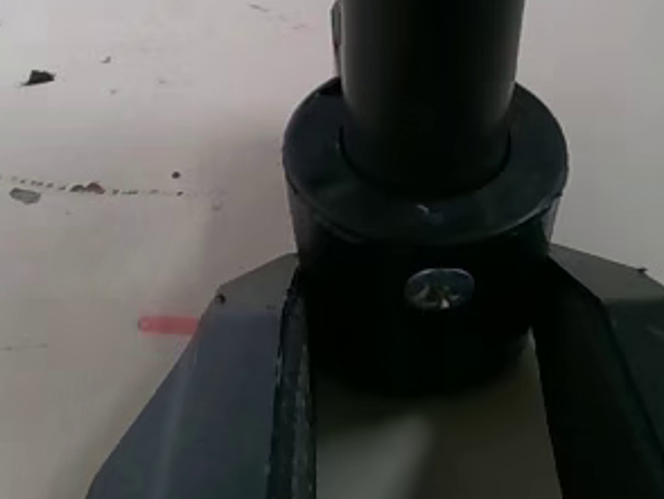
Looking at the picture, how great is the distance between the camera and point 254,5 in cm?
14.5

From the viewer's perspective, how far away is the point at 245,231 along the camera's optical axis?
0.375 ft

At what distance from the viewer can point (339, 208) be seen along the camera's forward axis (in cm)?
8.0

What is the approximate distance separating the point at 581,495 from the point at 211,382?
34 mm

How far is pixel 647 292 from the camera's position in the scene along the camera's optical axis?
79 mm

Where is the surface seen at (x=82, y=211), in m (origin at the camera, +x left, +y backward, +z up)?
(0.032, -0.117, 0.005)

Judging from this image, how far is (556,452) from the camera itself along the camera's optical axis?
86mm

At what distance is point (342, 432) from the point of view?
9.8 cm

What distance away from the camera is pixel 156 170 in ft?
0.40

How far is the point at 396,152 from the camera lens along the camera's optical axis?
78 mm

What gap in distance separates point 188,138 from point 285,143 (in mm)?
39

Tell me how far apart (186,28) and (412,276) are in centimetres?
7.6

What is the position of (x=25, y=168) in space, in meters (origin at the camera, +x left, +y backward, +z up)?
(0.041, -0.121, 0.011)

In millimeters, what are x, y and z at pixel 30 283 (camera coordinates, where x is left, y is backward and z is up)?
(37, -110, -4)

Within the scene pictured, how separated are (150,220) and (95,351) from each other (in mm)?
20

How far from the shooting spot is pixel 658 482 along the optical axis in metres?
0.06

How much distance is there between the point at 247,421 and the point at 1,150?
0.07 m
